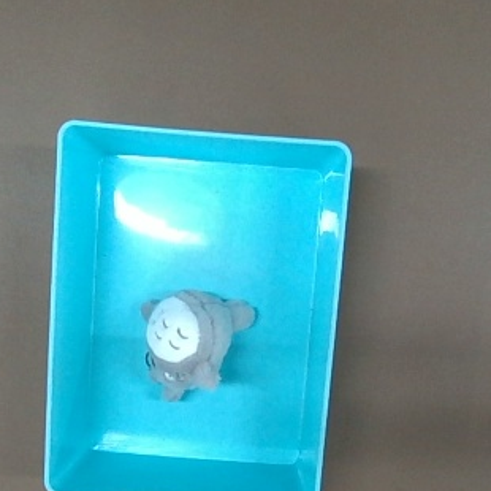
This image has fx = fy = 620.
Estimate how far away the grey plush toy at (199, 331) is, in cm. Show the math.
True size ≈ 8.9 cm
Opposite edges: (195, 291), (205, 387)
Apparent size = √((205 - 195)² + (387 - 291)²) = 97 px
Distance = focal length · true size / apparent size = 620 · 8.9 / 97 = 56.9 cm
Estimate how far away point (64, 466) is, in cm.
56.8
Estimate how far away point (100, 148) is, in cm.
57.1
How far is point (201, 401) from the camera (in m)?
0.633
